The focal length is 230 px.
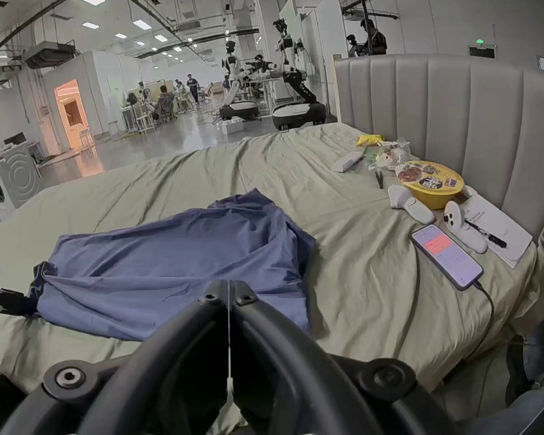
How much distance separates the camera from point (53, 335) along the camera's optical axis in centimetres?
25.1

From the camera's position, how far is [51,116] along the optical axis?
447.3 cm

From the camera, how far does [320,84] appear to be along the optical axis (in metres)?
3.393

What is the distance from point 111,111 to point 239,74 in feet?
15.837

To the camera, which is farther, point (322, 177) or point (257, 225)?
point (322, 177)

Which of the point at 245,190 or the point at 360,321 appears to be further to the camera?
the point at 245,190

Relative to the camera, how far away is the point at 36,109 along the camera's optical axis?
12.513 feet

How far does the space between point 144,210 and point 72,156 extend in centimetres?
624.0

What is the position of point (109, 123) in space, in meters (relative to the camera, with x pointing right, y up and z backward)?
(-4.847, 2.773, -5.277)

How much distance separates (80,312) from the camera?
305 mm

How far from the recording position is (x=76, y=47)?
12.739ft

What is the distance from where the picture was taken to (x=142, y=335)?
29.2 cm

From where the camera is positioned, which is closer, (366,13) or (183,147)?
(366,13)

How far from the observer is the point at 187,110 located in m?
6.016

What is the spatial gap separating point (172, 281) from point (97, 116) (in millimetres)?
7628

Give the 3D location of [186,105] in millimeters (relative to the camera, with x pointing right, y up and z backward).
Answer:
(-2493, 3369, -5957)

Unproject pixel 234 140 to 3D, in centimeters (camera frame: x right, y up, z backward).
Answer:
(-49.8, 106.0, -300.8)

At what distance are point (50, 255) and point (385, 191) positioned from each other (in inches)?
37.18

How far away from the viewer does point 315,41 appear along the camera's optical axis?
295.3cm

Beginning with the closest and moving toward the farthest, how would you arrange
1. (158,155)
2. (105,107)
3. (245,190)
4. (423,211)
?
(423,211) → (245,190) → (158,155) → (105,107)

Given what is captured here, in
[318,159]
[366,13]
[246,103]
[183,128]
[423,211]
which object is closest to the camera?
[423,211]

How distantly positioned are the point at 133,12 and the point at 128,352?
27.443 feet

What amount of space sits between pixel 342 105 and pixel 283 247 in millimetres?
991
